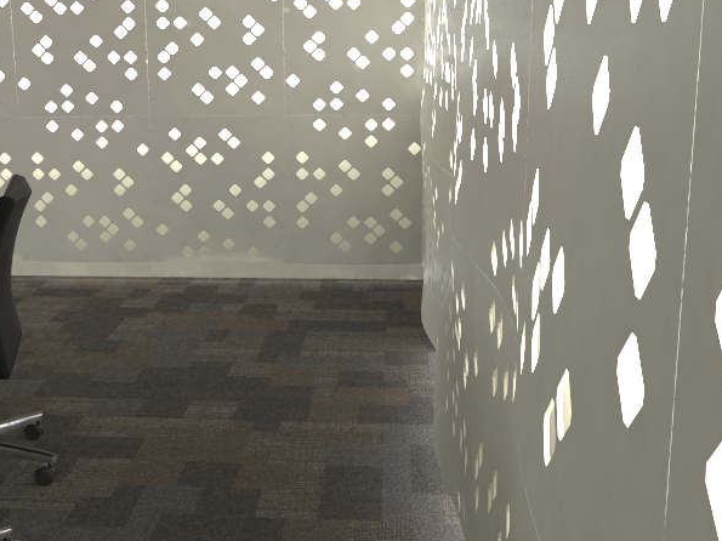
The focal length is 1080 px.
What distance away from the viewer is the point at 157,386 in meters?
3.44

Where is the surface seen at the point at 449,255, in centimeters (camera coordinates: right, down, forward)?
(22, -4, 267)

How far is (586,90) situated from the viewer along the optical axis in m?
0.76

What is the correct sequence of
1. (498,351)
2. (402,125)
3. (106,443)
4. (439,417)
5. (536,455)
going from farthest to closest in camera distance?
1. (402,125)
2. (106,443)
3. (439,417)
4. (498,351)
5. (536,455)

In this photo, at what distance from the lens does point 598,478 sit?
2.14 ft

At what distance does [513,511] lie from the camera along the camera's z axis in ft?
3.76

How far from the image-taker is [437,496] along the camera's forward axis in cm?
267

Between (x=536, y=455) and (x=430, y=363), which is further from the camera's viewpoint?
(x=430, y=363)

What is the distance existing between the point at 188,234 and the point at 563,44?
4018 mm

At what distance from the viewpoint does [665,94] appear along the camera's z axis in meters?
0.55

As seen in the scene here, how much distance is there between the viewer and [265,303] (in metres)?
4.50

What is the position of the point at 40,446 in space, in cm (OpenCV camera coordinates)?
(-89, 49, 293)

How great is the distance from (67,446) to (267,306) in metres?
1.61

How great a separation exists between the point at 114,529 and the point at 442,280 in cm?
106

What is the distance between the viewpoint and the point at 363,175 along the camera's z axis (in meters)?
4.70

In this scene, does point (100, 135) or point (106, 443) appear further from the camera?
point (100, 135)

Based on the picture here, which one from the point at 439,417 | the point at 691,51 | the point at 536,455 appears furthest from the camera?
the point at 439,417

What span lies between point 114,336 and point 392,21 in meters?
1.76

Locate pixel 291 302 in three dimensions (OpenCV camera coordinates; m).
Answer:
(-0.29, 0.14, 4.52)

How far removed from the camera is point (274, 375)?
3.57m

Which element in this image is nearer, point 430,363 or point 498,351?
point 498,351

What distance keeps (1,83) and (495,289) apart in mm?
3646

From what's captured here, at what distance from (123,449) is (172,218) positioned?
6.53 ft
